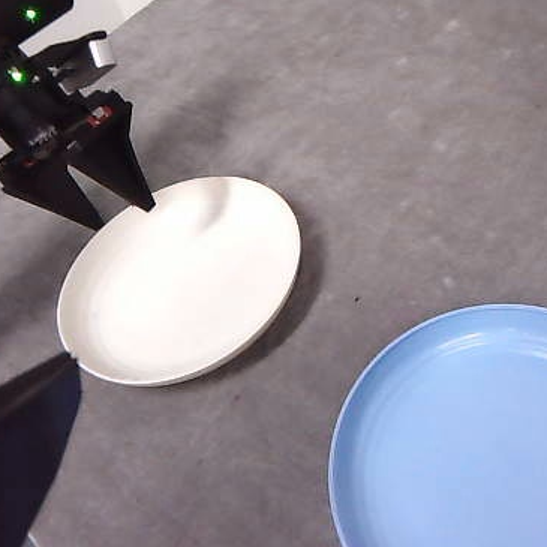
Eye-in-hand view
Relative to the gripper, how far over to the left or right is the blue plate at 481,439?
=> right: 9.0 cm
how much further forward from fingertips to the blue plate at 481,439
=> 21.9 cm
